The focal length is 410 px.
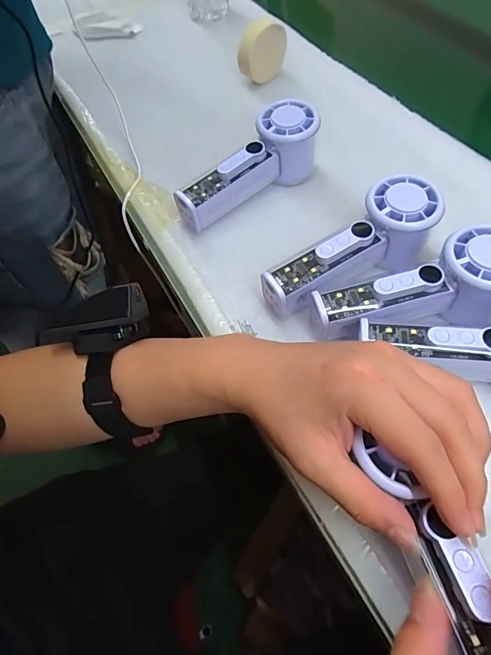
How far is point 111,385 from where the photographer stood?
0.291 metres

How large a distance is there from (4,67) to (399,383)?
45.7cm

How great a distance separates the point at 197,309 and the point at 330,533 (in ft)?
0.609

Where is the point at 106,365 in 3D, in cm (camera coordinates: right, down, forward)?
(-9.8, 2.6, 29.4)

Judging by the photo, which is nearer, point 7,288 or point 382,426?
point 382,426

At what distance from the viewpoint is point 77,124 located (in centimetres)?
48.9

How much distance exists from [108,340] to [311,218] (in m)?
0.232

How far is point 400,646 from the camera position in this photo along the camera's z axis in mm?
191

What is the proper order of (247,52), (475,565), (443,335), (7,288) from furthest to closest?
(7,288)
(247,52)
(443,335)
(475,565)

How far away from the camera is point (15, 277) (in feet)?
1.677

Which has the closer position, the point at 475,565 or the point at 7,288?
the point at 475,565

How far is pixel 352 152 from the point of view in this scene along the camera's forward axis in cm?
49.6

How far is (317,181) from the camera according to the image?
40.7cm

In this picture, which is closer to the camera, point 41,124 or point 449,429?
point 449,429

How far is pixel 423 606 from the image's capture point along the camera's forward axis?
19.5 cm

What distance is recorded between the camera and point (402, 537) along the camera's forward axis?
0.682 feet

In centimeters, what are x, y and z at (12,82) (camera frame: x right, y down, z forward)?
(-23.2, -24.6, 40.5)

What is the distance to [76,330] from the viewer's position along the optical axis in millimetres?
298

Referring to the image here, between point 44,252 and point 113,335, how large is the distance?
29.2 centimetres

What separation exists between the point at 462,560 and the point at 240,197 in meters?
0.312

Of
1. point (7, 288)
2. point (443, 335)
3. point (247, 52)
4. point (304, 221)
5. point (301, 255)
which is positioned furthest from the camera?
point (7, 288)

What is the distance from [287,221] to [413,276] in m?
0.152

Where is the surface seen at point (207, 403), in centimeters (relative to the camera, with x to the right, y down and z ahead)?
(-2.5, 4.9, 27.6)
